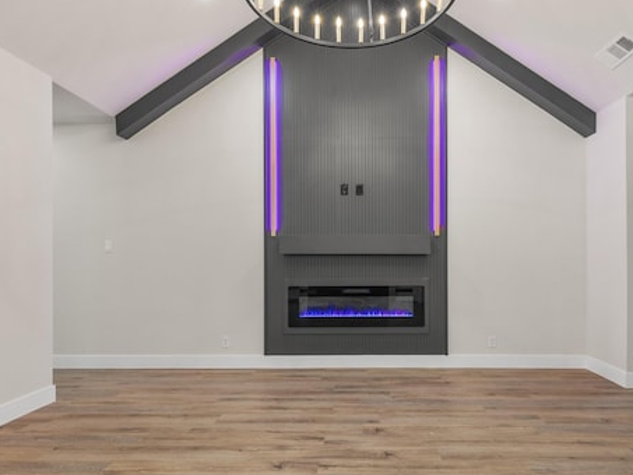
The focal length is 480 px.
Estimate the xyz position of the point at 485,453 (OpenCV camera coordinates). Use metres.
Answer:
(1.02, 1.30, 2.77)

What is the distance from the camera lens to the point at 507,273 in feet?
16.7

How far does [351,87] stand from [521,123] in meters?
1.93

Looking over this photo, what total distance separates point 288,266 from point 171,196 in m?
1.50

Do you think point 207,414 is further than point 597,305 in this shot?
No

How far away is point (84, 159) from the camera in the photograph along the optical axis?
5.48 m

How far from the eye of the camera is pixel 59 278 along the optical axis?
17.9ft

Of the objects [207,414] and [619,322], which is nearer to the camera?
[207,414]

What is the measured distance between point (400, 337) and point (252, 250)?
188 centimetres

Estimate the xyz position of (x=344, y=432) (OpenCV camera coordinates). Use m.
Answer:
(0.19, 1.32, 3.19)

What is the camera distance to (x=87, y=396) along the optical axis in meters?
4.29

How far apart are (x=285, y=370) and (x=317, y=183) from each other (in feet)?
6.74

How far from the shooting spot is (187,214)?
17.6ft

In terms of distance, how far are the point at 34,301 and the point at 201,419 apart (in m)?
1.67

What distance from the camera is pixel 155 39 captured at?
4452 mm

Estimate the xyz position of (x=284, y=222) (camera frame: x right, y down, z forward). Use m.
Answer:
(-0.34, -0.16, 5.28)

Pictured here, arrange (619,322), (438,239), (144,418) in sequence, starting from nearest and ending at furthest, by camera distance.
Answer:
1. (144,418)
2. (619,322)
3. (438,239)

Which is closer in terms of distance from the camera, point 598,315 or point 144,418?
point 144,418

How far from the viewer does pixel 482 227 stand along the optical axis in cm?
514

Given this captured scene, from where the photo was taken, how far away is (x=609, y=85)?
4.31 metres

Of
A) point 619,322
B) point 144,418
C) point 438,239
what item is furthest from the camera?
point 438,239

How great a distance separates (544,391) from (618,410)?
64cm

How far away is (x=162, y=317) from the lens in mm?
5327
